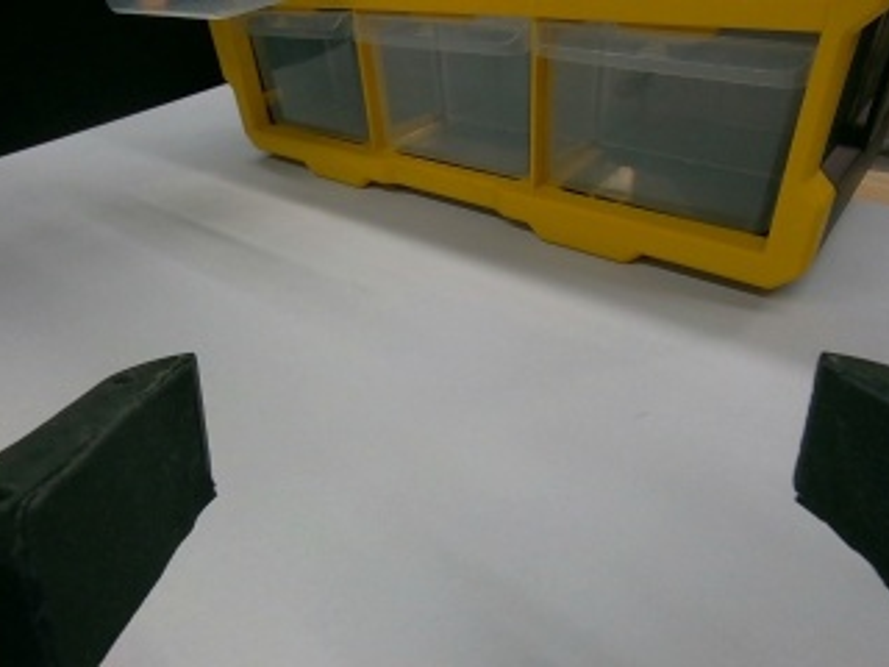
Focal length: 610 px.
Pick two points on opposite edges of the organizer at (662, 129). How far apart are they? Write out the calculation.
Physical size: about 38.5 cm
Edge pixels: (259, 144), (876, 144)
Size in pixels = 876 - 259 = 617 px
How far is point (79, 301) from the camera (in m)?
0.32
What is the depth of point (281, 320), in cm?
28.7
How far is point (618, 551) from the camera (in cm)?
17.5
